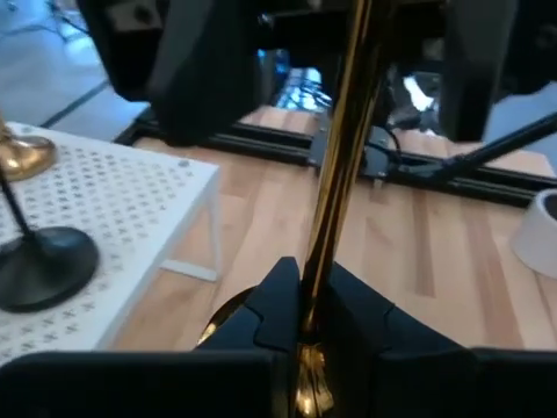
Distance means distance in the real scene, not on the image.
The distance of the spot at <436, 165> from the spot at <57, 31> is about 4.027 meters.
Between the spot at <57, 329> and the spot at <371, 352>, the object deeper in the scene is the spot at <57, 329>.
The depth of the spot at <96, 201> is 0.308 meters.
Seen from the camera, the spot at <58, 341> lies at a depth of 0.213 meters.
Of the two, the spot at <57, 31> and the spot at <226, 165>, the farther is the spot at <57, 31>.
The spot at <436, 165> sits 0.618 meters from the camera.
